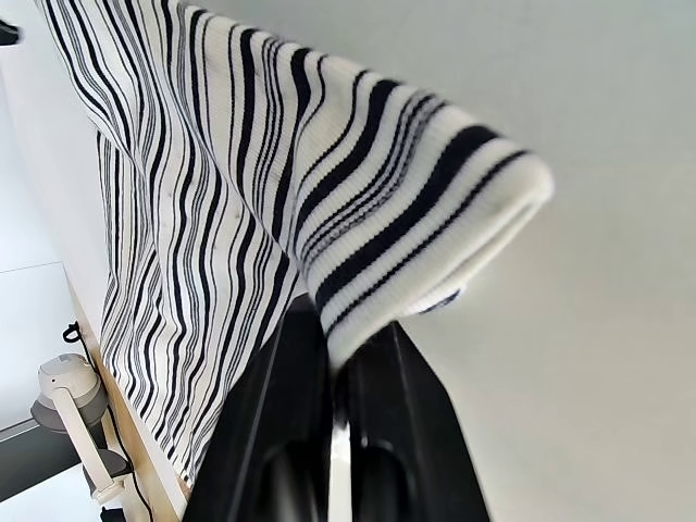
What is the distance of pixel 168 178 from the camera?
0.493 ft

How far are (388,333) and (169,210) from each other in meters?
0.139

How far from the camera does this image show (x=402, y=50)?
0.074m

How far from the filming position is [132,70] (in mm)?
137

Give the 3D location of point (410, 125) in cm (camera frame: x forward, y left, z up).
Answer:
(6.5, -1.2, 3.0)

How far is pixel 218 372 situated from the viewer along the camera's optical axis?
0.161m

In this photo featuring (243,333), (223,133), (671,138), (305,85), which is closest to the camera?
(671,138)

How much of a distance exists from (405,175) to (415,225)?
0.010 m

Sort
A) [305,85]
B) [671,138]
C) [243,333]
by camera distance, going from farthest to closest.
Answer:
[243,333] → [305,85] → [671,138]

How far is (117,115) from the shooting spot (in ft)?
0.531

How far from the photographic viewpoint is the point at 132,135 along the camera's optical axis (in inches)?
6.28

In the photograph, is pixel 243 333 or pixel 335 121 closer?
pixel 335 121

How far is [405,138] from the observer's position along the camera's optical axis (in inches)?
2.54

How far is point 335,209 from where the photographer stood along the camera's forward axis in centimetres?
7.2

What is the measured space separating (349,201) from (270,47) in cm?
5.5

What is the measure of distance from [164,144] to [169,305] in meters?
0.082

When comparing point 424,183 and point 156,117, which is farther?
point 156,117

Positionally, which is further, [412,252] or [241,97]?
[241,97]

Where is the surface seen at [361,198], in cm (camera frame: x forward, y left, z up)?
(6.9, -0.2, 1.7)

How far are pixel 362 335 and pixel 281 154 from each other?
0.054 metres

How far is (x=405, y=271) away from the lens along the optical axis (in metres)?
0.063

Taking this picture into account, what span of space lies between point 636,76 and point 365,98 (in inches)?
2.02

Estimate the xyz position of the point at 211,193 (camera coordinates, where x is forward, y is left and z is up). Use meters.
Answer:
(0.130, 0.055, 0.034)
